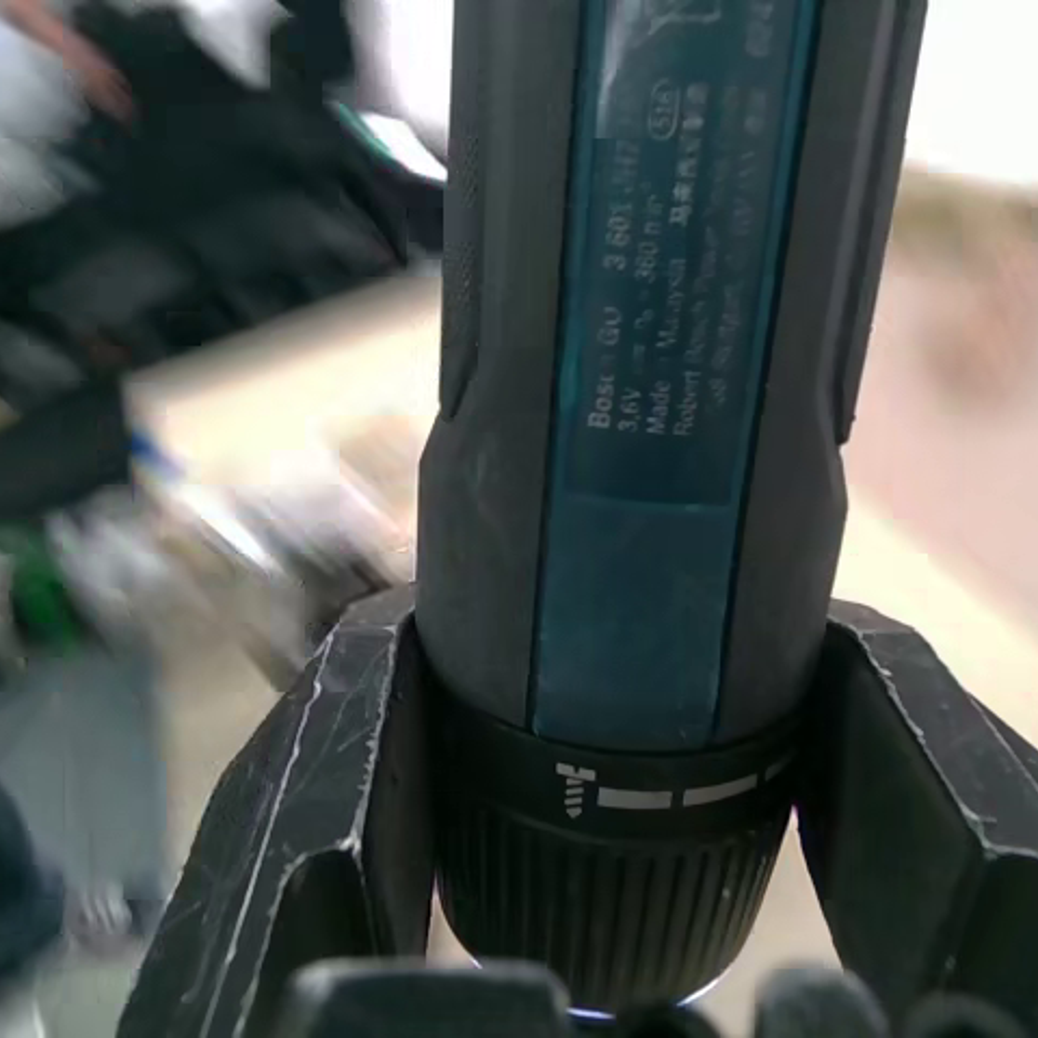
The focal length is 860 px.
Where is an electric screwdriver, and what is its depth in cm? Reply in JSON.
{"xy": [673, 167], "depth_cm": 5.6}
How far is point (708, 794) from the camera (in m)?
0.07
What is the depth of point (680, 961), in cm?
8.0
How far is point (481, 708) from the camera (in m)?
0.07
